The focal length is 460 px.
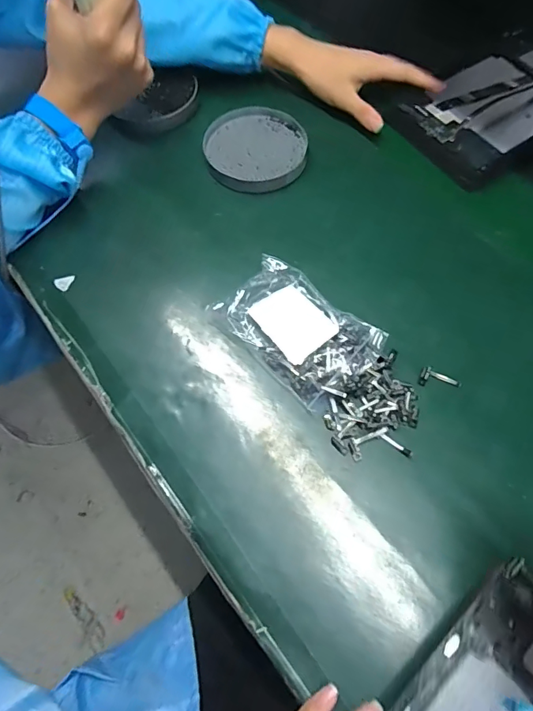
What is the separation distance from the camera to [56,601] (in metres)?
1.043

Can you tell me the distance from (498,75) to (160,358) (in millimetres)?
529

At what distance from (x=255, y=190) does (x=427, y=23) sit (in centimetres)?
82.7

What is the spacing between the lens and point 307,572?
338 mm

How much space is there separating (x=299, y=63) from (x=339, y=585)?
541 millimetres

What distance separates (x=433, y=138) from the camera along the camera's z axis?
1.614 ft

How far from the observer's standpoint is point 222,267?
0.446 m

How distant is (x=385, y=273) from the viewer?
442mm

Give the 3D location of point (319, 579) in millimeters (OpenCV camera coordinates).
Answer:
(39, 160, 336)

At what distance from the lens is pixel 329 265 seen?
448mm

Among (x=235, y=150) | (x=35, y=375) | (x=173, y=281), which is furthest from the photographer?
(x=35, y=375)

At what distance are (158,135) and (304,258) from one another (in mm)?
240

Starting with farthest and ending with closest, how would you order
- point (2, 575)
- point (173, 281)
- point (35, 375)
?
point (35, 375), point (2, 575), point (173, 281)

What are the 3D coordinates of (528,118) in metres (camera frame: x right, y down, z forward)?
(0.309, -0.281, 0.504)

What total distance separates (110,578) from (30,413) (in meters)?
0.453

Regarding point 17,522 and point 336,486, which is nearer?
point 336,486

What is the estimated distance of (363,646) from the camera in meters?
0.315

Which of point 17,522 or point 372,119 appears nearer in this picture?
point 372,119

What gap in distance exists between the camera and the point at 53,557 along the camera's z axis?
1.083m

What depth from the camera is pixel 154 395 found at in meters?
0.401

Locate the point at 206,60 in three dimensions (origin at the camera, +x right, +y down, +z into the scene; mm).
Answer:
(-70, -348, 526)

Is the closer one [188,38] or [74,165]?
[74,165]

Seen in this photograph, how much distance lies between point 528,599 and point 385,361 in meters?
0.195
